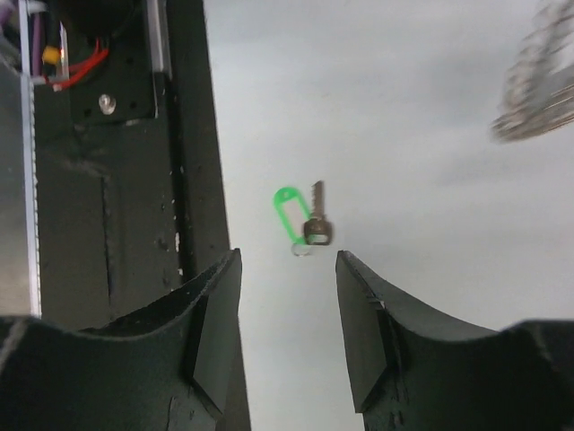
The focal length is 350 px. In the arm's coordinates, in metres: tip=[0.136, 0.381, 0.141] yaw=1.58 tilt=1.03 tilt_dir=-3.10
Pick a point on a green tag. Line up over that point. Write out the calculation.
Green tag: pixel (291, 206)
Going straight down, the gripper lands at: (298, 262)
Error right in the picture ~ -0.006 m
Error up in the picture ~ 0.046 m
Picture right, in the arm's axes = (cos(yaw), sin(yaw)) = (cos(1.58), sin(1.58)) = (-0.009, 1.000)
Picture up, in the arm's axes = (-sin(yaw), cos(yaw)) = (-1.000, -0.009)
Move = error right * picture right + error up * picture up = -0.006 * (-0.009, 1.000) + 0.046 * (-1.000, -0.009) = (-0.046, -0.006) m
Goal = tip + move = (0.136, 0.381) + (-0.046, -0.006) = (0.090, 0.375) m
Distance to move = sqrt((-0.046)**2 + (-0.006)**2) = 0.046 m
Lined up to begin with (within 0.02 m)? 0.046 >= 0.02, so no
